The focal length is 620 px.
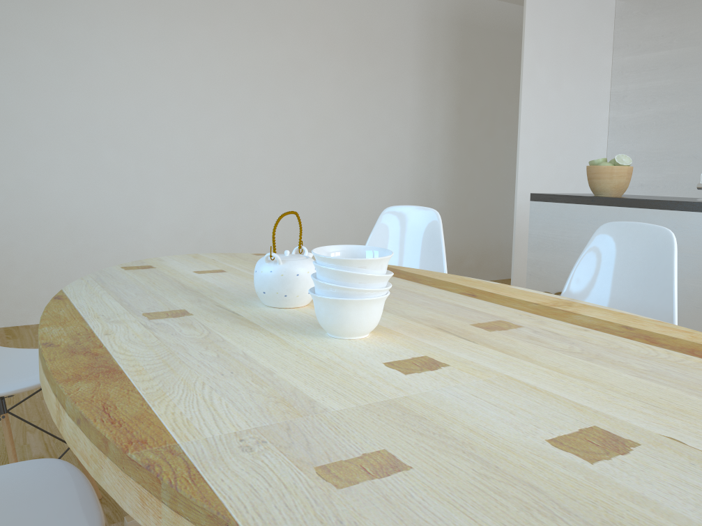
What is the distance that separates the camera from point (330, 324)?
3.65 feet

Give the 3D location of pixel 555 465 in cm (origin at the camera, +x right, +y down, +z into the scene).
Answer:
(22, 21, 66)

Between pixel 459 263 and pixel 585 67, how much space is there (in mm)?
2142

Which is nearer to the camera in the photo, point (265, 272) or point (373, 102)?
point (265, 272)

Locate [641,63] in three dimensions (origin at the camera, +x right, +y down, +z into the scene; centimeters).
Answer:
(213, -146, 443)

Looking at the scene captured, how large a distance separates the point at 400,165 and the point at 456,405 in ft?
15.4

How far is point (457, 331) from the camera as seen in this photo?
1.20m

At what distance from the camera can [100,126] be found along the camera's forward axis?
160 inches

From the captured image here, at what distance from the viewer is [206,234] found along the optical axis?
4548 mm

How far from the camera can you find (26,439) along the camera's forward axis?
2.36m

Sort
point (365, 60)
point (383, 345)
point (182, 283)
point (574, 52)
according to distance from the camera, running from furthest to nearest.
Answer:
1. point (365, 60)
2. point (574, 52)
3. point (182, 283)
4. point (383, 345)

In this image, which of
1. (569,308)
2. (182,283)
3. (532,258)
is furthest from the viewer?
(532,258)

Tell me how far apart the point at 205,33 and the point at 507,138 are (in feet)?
10.2

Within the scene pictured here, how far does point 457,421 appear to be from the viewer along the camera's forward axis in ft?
2.53

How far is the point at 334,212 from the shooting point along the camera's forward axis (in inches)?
201

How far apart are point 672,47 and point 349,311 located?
13.7 feet

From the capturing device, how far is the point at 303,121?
4.83 m

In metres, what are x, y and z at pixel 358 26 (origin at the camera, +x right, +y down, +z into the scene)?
(0.06, -1.95, 4.97)

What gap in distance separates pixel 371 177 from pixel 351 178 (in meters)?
0.20

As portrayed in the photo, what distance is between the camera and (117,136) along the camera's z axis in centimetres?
412

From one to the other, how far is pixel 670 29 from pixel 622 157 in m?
2.06

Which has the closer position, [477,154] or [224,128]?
[224,128]

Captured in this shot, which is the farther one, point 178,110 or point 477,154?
point 477,154
